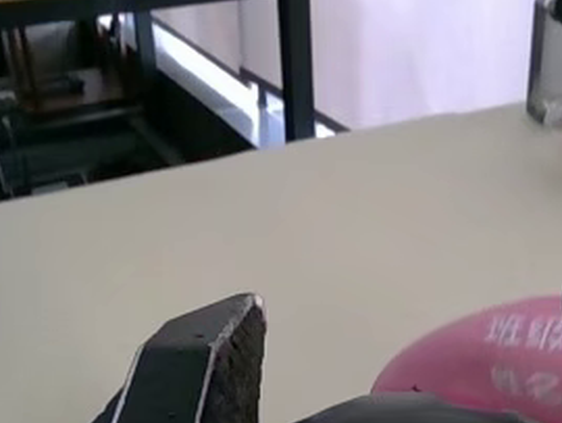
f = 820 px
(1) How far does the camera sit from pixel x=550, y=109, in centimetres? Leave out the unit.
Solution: 84.7
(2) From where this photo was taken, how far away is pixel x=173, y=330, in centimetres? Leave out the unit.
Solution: 8.2
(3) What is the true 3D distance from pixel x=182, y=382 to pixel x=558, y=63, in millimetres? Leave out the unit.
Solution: 822
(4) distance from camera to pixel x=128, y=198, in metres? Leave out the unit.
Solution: 0.762
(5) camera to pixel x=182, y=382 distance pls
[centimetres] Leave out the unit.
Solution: 7.1
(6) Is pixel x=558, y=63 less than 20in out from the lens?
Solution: Nope.
